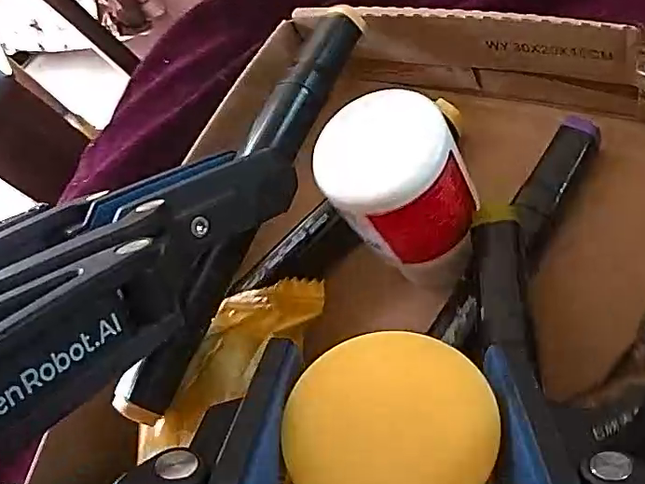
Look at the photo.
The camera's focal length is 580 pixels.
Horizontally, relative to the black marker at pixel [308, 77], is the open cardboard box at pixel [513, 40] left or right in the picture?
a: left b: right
b
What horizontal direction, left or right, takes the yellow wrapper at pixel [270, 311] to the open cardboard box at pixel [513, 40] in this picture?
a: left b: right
b
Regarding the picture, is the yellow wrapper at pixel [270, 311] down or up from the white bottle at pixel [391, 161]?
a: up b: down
b
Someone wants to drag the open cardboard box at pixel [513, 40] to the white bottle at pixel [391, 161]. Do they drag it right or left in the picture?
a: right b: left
b
